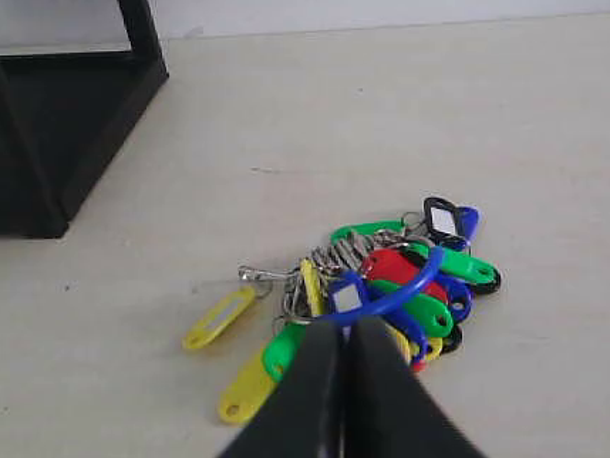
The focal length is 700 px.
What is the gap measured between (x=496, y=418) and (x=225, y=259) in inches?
7.28

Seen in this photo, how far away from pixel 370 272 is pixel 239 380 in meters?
0.084

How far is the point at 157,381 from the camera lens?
0.361m

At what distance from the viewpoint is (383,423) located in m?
0.085

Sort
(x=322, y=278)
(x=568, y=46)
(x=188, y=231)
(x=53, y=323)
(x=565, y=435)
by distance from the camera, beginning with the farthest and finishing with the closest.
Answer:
(x=568, y=46), (x=188, y=231), (x=53, y=323), (x=322, y=278), (x=565, y=435)

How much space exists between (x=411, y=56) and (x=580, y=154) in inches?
7.86

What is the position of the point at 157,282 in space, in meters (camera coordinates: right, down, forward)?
(-0.086, 0.031, 0.418)

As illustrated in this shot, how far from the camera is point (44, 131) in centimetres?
54.7

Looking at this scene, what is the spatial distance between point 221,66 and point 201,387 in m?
0.361

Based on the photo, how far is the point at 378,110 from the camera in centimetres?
54.0

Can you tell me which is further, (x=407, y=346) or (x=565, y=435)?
(x=407, y=346)

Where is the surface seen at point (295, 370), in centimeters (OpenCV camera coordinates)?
(-0.1, 1.9, 9.8)

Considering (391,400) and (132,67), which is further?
(132,67)

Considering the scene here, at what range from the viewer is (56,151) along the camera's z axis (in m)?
0.520

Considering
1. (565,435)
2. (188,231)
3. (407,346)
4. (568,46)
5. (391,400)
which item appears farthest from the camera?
(568,46)

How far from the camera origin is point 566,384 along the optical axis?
325 mm

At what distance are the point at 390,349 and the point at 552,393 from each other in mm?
247

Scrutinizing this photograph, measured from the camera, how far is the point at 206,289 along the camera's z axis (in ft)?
1.339

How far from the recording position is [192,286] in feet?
1.352

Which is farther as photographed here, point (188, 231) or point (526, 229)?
point (188, 231)

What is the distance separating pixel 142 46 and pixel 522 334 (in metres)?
0.405

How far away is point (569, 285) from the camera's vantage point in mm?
372

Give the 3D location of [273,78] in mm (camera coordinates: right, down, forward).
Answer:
(-27, -130, 602)
